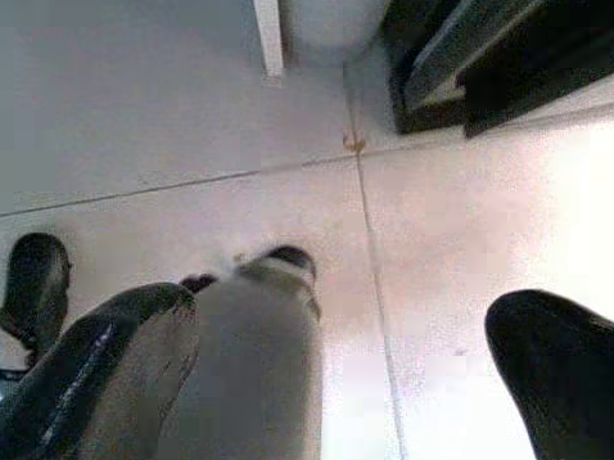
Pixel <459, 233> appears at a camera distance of 60.9 cm.
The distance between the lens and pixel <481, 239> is 60.8 cm.
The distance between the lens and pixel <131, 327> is 7.6 cm.
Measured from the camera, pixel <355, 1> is 46.5 cm away.
